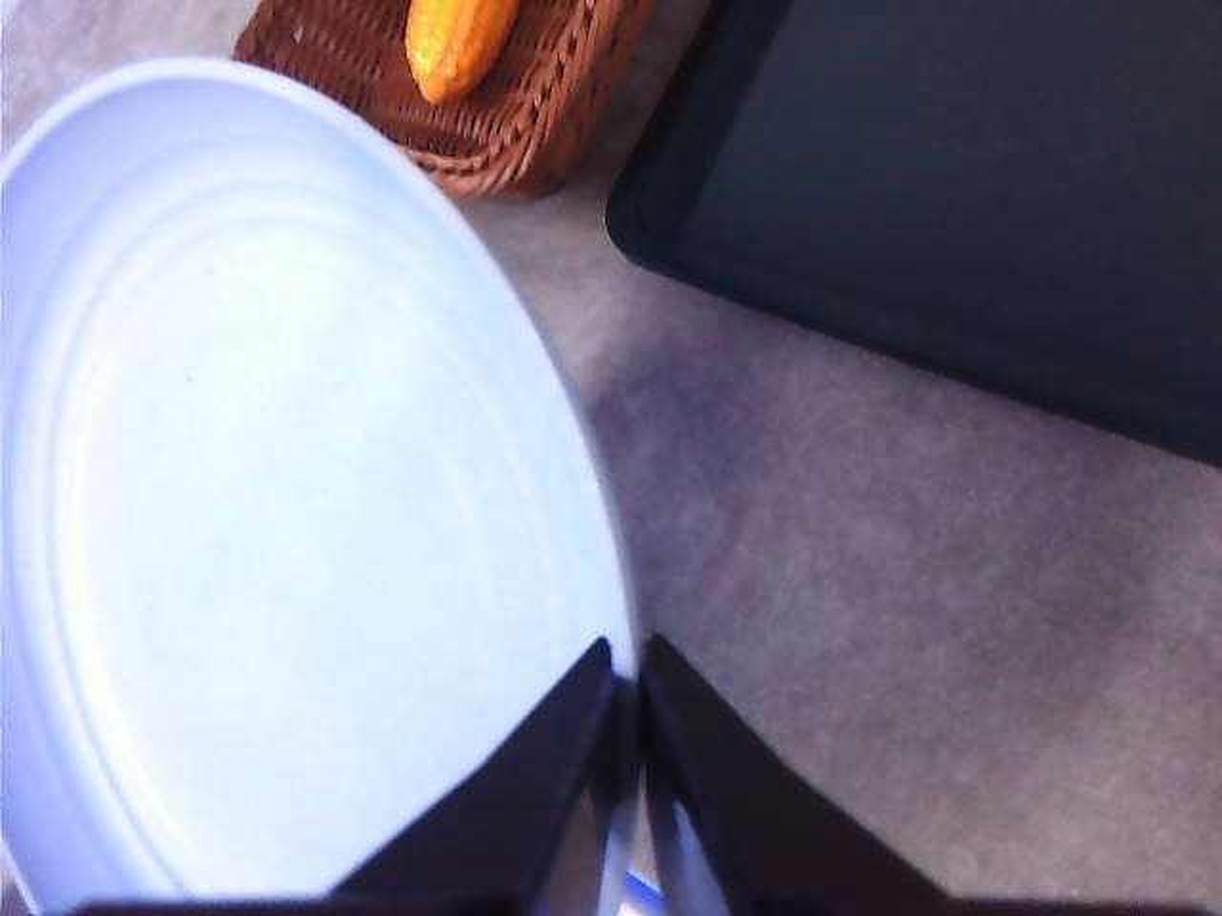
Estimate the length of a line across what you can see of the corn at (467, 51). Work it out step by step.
Actual span: about 4.0 cm
Endpoints: (407, 51), (501, 51)
Span in pixels = 501 - 407 = 94 px
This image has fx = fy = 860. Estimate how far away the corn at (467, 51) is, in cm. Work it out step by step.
Distance = focal length * actual span / span in pixels = 860 * 4.0 / 94 = 36.6 cm
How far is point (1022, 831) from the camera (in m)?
0.242
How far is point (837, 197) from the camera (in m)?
0.314
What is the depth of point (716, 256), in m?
0.327
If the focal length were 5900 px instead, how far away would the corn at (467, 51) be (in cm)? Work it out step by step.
Distance = focal length * actual span / span in pixels = 5900 * 4.0 / 94 = 251.1 cm
